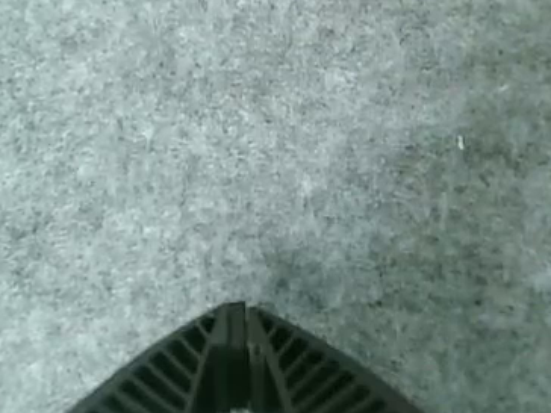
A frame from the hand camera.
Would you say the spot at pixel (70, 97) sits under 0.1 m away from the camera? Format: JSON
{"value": false}
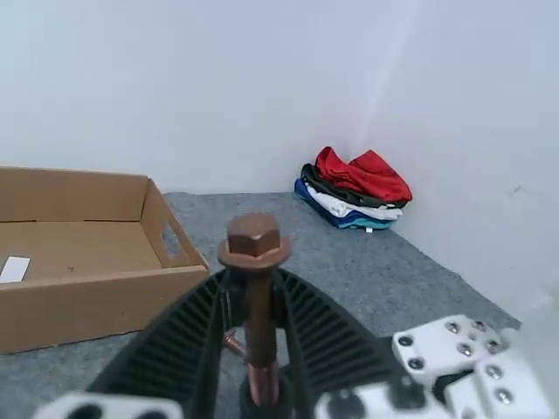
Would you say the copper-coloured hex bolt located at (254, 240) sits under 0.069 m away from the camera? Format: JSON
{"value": false}
